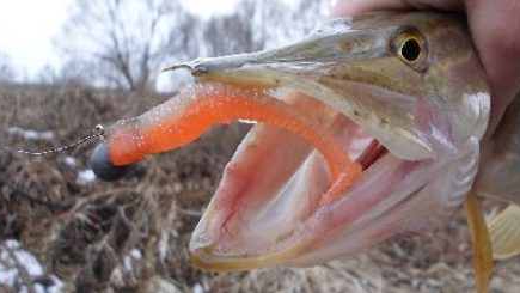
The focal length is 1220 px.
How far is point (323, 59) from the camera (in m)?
0.403
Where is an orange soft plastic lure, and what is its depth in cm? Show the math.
Location: (221, 110)
Opposite edges: (114, 124), (360, 168)
Span in the image = sqrt((360 - 114)^2 + (168 - 124)^2) = 250 px
True span: about 8.0 cm
Depth = focal length * true span / span in the image = 1220 * 8.0 / 250 = 39.0 cm
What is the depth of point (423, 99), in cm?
42.0
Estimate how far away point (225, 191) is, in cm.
41.5
